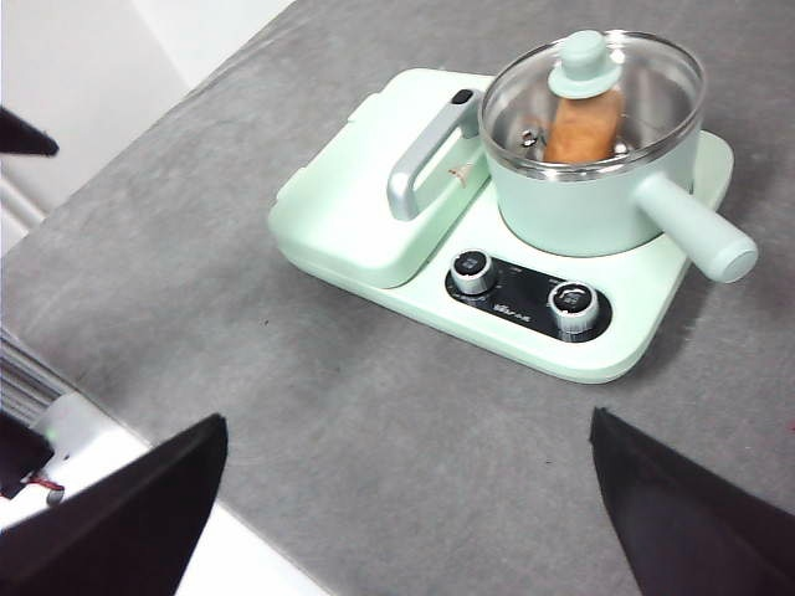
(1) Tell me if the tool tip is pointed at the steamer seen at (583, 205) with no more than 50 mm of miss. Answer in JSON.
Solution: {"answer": false}
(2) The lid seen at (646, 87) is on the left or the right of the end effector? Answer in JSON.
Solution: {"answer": "right"}
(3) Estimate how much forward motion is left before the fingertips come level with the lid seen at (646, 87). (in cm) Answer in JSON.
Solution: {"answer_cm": 34.3}
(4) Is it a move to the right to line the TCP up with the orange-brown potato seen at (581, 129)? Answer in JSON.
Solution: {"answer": true}
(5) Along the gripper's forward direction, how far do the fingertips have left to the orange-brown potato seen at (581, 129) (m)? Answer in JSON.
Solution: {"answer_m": 0.311}
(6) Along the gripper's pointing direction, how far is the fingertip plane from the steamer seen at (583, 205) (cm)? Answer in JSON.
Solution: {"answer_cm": 28.0}
